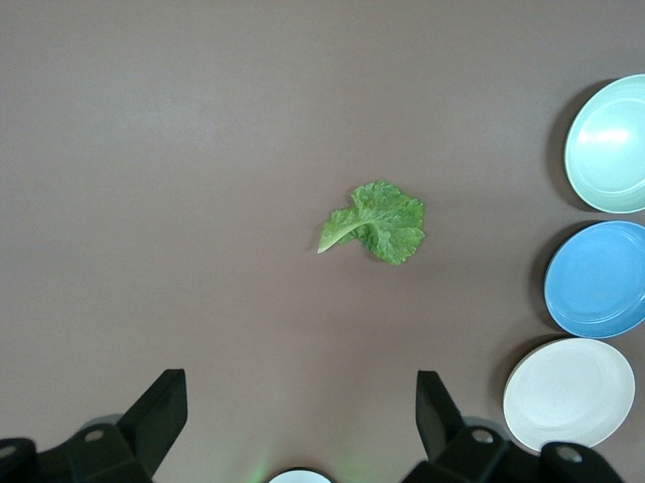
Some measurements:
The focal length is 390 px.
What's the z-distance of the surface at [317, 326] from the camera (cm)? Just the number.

65.1

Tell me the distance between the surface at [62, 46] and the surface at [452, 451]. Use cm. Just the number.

68.3

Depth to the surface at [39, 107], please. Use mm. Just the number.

560

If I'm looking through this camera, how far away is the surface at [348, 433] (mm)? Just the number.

701

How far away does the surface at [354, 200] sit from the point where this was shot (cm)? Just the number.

59.3

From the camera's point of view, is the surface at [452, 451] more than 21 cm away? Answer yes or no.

No

